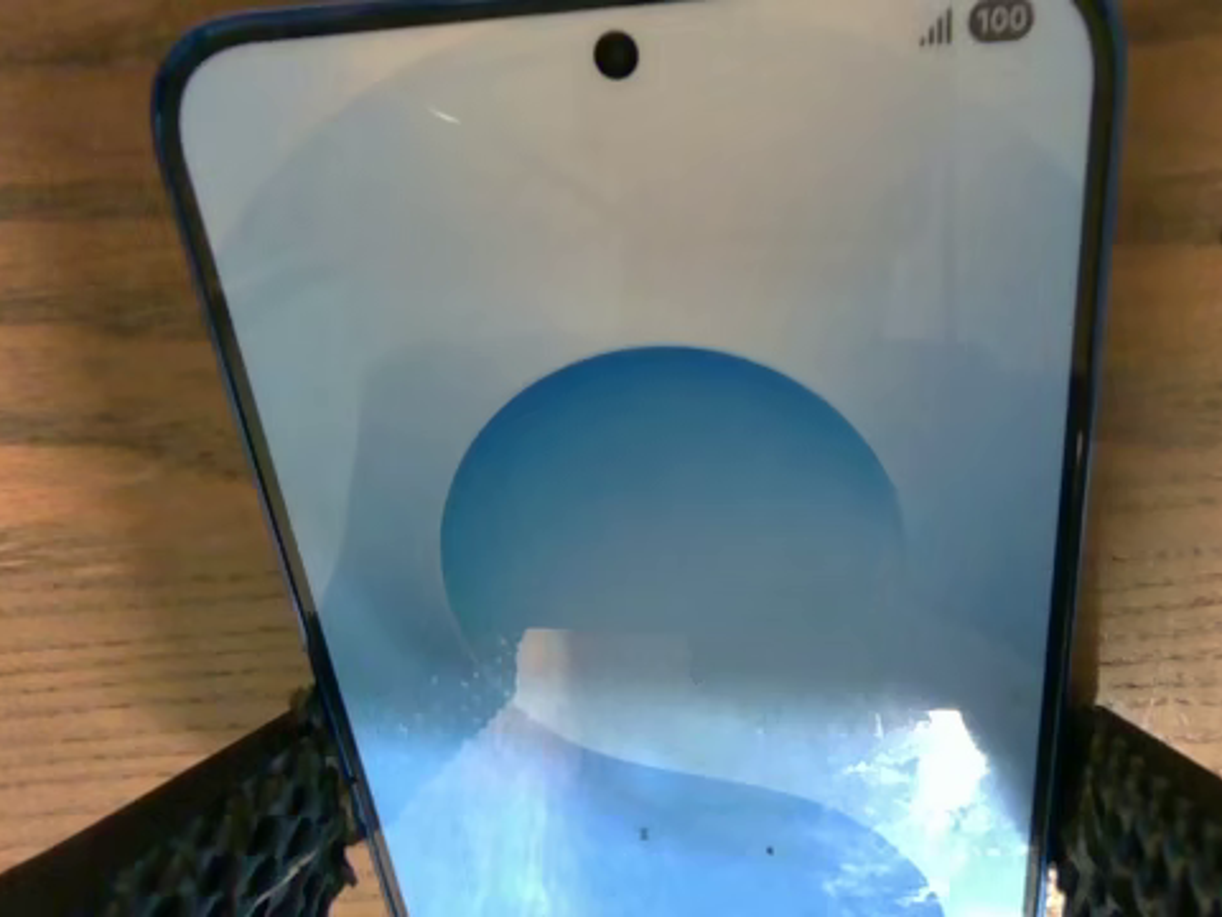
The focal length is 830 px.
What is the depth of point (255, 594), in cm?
8.9
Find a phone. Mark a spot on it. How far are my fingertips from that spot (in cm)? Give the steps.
Where the fingertips would meet: at (703, 752), depth ≈ 9.5 cm
Phone: at (645, 258), depth ≈ 7.1 cm
Forward = object depth − fingertip depth = 7.1 − 9.5 = -2.4 cm
Right of the fingertips ≈ -0.5 cm
Down from the fingertips ≈ -5.1 cm
Total distance = √(forward² + right² + down²) = √((-2.4)² + (-0.5)² + (-5.1)²) = 5.7 cm
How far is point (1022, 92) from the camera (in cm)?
6.6
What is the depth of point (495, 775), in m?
0.090
